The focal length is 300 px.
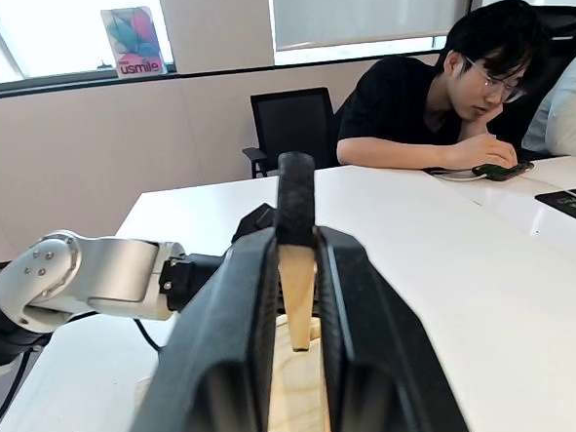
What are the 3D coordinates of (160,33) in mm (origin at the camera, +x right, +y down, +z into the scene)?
(-608, -866, 1443)

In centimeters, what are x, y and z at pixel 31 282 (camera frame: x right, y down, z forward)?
(-18.7, 4.8, 21.4)

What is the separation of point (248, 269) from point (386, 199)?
0.594m

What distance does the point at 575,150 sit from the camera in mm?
757

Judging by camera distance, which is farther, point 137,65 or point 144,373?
point 137,65

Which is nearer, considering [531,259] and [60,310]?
[60,310]

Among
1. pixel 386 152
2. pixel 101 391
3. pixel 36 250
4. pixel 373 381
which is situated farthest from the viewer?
pixel 386 152

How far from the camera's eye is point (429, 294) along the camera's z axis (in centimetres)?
37.6

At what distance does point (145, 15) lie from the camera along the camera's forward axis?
53.95 inches

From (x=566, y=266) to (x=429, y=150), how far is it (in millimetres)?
385

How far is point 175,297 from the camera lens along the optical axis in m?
0.218

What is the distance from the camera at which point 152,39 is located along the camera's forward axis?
141.4 cm

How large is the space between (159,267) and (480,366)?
12.38 inches

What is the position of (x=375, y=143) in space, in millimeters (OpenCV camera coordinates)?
(225, -184, 765)

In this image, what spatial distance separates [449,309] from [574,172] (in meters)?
0.600

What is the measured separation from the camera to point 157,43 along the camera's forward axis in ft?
4.671

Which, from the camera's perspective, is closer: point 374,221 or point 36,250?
point 36,250

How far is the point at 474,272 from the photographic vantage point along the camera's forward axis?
405 millimetres

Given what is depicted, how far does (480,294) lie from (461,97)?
59.0 cm

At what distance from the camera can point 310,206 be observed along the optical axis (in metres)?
0.098

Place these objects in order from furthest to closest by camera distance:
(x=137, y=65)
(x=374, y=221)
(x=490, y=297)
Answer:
(x=137, y=65) → (x=374, y=221) → (x=490, y=297)

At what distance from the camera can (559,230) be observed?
1.575ft

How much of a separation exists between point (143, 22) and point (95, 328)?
1.498m
